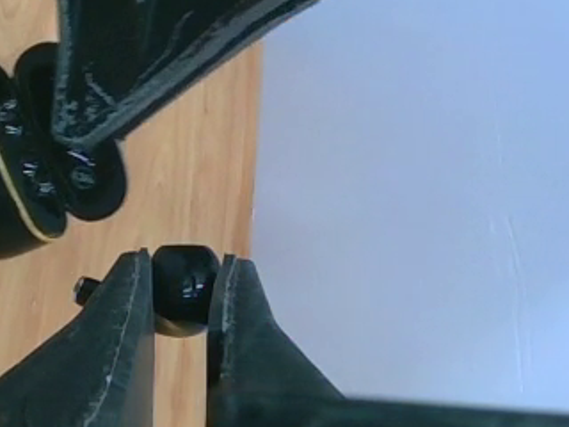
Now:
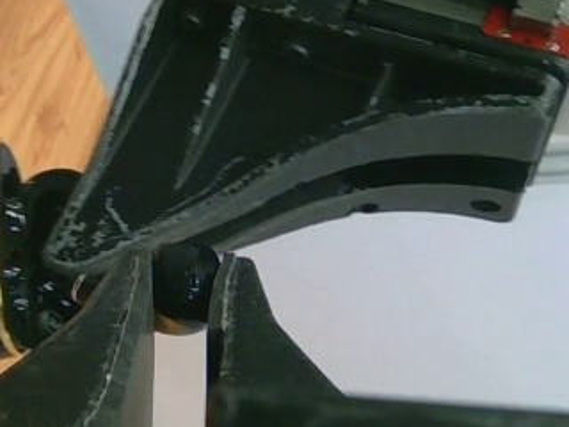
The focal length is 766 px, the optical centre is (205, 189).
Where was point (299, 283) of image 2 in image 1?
[406, 49]
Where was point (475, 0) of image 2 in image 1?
moved
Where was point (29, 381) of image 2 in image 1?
on the gripper
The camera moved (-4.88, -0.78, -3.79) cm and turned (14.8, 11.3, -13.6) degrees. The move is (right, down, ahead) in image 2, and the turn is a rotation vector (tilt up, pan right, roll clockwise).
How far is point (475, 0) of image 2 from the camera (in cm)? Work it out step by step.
Same point in image 1: it moved, so can't triangulate
Estimated depth ≈ 17.3 cm
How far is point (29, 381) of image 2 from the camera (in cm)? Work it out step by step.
Same point in image 1: it moves with the camera, so can't triangulate
Estimated depth ≈ 8.7 cm
